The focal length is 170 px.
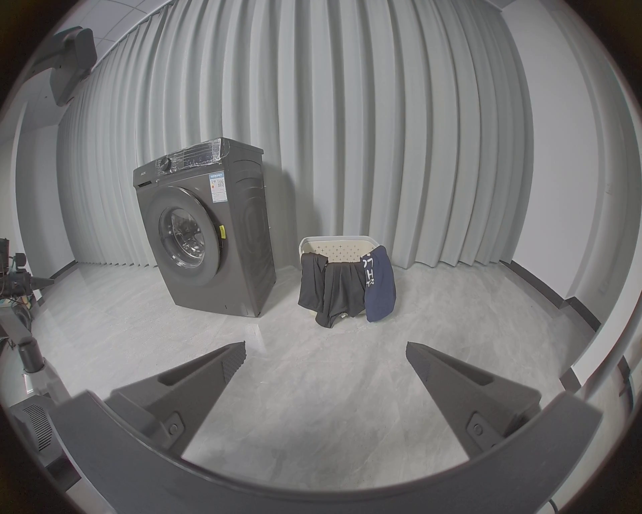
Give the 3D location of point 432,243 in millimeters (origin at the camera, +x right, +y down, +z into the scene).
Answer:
(856, -107, 1200)

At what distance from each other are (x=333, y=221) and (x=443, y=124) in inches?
40.46

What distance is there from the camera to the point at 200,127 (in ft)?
2.920

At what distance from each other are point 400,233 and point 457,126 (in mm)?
860

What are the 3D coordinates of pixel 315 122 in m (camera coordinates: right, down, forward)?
(-0.037, -0.844, 0.931)

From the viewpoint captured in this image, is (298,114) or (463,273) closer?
(298,114)

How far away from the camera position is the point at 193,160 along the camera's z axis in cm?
51.4

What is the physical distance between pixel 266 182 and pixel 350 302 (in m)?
0.867

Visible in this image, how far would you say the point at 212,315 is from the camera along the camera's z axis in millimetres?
861

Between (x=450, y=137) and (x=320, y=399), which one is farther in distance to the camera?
(x=450, y=137)

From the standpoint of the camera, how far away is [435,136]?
2.986ft

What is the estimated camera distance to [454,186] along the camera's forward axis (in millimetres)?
1002

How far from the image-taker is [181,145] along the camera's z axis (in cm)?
95.1

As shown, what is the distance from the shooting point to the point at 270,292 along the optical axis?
1055 millimetres

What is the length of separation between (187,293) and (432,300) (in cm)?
143.8

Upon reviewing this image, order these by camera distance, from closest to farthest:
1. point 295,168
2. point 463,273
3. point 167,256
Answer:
point 167,256
point 295,168
point 463,273

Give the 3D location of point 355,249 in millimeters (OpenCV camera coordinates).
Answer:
(193, -45, 968)

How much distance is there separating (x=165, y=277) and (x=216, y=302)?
359 mm

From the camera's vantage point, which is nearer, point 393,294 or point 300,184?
point 393,294

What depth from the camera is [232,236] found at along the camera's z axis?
2.133 ft

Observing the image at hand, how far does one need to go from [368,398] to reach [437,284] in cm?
92.9

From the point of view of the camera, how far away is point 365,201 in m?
1.082

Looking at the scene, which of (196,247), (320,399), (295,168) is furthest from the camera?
(295,168)
